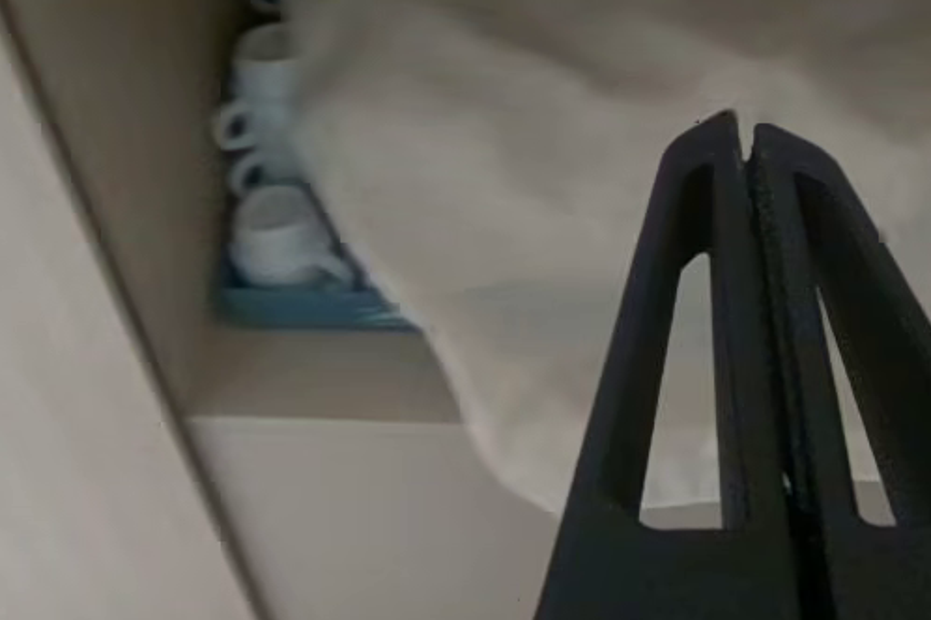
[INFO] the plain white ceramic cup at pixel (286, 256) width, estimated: 7.2 cm
